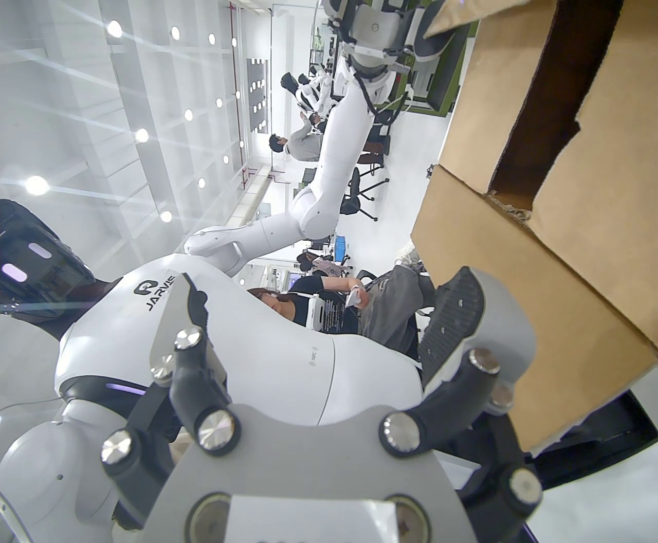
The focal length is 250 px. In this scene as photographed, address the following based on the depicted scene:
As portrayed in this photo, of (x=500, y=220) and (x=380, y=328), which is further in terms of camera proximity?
(x=380, y=328)

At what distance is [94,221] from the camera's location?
2.93 metres

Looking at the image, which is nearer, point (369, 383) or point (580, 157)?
point (580, 157)

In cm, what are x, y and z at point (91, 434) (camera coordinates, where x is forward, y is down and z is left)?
(28.1, 21.4, 29.1)

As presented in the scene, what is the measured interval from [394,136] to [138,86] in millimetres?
3679

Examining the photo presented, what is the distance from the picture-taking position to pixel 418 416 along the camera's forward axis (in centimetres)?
6.1

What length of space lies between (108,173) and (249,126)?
3680 mm

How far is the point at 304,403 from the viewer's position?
1.325 feet

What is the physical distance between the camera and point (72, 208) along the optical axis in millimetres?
2658

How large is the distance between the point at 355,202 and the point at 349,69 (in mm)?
3077

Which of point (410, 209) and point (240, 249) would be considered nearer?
point (240, 249)

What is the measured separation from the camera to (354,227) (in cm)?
428.4

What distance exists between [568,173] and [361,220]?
3879mm

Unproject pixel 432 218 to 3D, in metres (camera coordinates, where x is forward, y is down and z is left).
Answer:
(0.324, -0.060, -0.146)

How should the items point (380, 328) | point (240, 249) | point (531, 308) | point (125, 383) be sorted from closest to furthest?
point (531, 308) < point (125, 383) < point (240, 249) < point (380, 328)

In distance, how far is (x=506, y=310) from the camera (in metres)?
0.08

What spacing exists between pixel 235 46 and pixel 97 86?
140.88 inches

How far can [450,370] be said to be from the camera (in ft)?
0.25

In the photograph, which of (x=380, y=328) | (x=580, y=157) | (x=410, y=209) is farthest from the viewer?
(x=410, y=209)

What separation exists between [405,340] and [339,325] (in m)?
0.37

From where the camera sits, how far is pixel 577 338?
0.13m

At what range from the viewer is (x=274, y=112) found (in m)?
5.61

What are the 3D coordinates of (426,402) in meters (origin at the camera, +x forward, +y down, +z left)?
(0.067, 0.039, -0.029)
